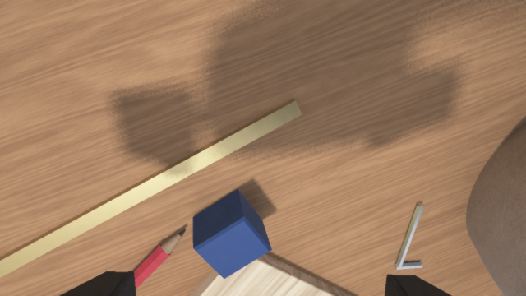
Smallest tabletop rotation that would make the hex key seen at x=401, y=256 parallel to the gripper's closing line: 84 deg
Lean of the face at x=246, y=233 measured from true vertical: 90 deg
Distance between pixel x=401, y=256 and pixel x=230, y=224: 13.4 centimeters
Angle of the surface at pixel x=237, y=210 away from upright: 0 deg
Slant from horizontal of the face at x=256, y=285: 0 deg
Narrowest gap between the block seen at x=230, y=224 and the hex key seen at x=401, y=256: 9.9 centimeters
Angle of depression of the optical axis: 62 deg
